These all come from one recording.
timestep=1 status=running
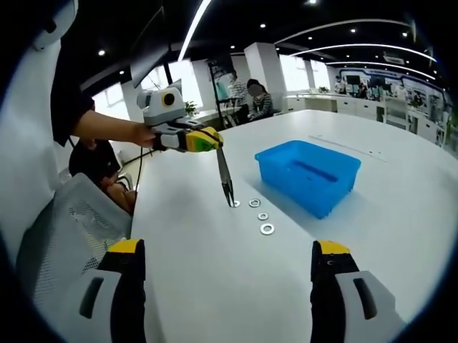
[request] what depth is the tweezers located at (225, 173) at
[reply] Approximately 212 mm
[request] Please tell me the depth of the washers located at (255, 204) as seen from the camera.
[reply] Approximately 241 mm
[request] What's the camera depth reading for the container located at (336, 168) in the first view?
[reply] Approximately 230 mm
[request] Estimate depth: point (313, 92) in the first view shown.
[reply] Approximately 4275 mm
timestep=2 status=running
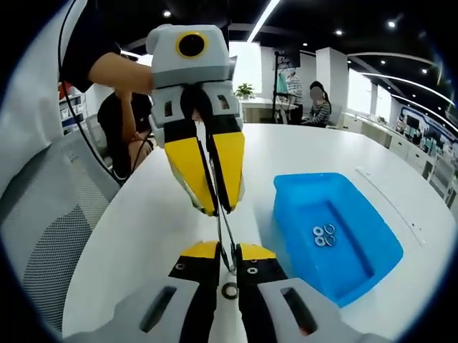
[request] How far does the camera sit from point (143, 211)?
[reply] Approximately 201 mm
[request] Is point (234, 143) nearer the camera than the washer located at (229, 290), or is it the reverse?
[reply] Point (234, 143)
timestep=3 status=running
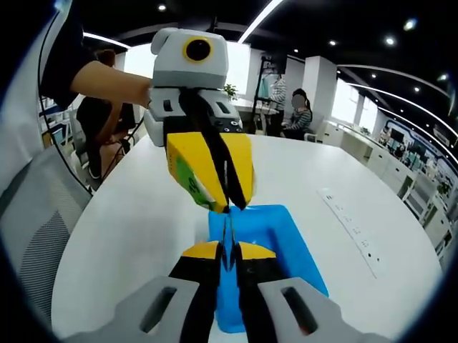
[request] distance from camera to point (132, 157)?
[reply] Approximately 408 mm
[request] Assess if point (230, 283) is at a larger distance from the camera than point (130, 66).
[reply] No
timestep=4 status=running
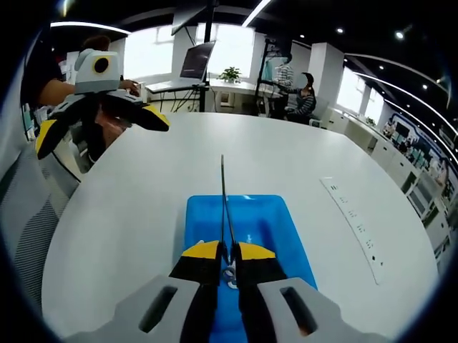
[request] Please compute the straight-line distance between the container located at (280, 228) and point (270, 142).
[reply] Approximately 322 mm
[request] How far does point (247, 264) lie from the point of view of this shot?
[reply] Approximately 75 mm
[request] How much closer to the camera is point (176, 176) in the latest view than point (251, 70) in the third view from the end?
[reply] 3159 mm
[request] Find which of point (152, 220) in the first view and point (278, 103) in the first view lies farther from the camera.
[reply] Point (278, 103) in the first view
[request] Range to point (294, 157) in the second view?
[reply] Approximately 354 mm
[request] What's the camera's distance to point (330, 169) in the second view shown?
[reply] Approximately 306 mm
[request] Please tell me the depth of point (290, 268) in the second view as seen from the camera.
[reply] Approximately 127 mm
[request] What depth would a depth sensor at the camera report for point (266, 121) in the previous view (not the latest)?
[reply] Approximately 2180 mm
